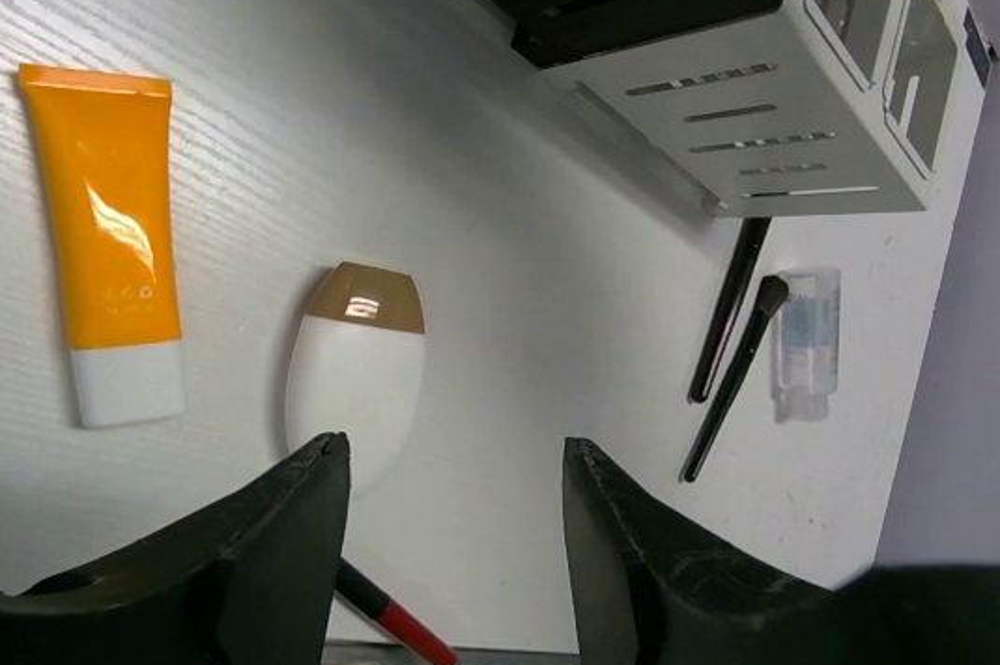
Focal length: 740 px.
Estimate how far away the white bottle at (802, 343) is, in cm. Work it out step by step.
True size ≈ 4.2 cm
Edge pixels: (778, 343), (837, 345)
Size in the image = sqrt((837 - 778)^2 + (345 - 343)^2) = 59 px
Distance from the camera = focal length * true size / size in the image = 740 * 4.2 / 59 = 52.7 cm
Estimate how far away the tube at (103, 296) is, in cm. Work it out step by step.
True size ≈ 11.5 cm
Edge pixels: (94, 74), (109, 425)
Size in the image = sqrt((109 - 94)^2 + (425 - 74)^2) = 351 px
Distance from the camera = focal length * true size / size in the image = 740 * 11.5 / 351 = 24.2 cm
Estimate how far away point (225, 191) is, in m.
0.276
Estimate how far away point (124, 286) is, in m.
0.242
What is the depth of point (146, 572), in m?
0.079
